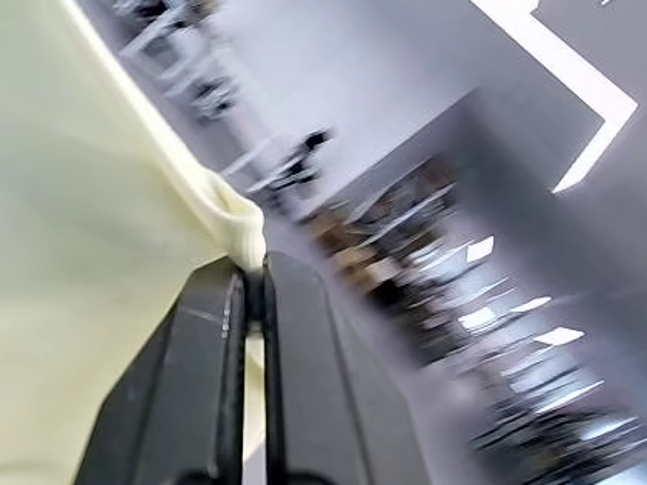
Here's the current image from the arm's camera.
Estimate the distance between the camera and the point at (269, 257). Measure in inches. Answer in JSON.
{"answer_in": 3.3}
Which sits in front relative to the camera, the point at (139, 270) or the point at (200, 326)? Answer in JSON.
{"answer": "point at (200, 326)"}
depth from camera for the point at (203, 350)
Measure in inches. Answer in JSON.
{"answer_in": 2.6}
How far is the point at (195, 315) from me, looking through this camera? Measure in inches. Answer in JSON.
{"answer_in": 2.8}
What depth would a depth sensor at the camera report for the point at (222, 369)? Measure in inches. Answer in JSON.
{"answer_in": 2.5}
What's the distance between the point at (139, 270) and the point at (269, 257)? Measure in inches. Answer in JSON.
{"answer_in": 1.4}
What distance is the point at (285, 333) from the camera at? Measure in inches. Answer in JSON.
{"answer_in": 2.7}
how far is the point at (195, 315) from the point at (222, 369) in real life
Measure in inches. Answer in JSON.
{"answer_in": 0.4}
